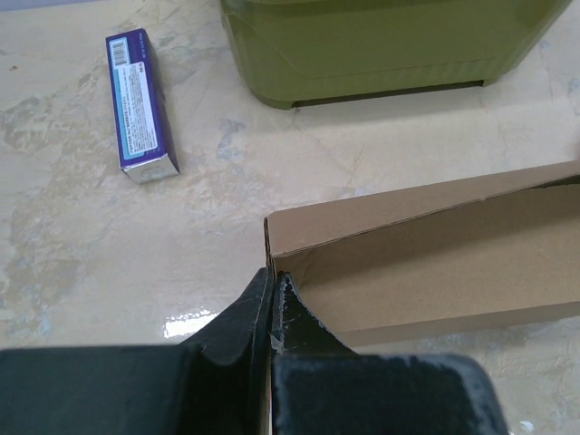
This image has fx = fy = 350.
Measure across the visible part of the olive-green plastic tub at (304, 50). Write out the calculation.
Actual size ≈ 31.0 cm
Opposite edges: (234, 54), (525, 54)
Apparent size = 525 - 234 = 291 px
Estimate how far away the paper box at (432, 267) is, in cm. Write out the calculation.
Actual size ≈ 7.3 cm
Opposite edges: (419, 187), (443, 333)
Apparent size = √((443 - 419)² + (333 - 187)²) = 148 px
Distance = focal length · actual size / apparent size = 350 · 7.3 / 148 = 17.3 cm
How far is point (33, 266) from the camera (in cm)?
35.8
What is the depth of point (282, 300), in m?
0.108
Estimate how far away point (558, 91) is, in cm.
42.6
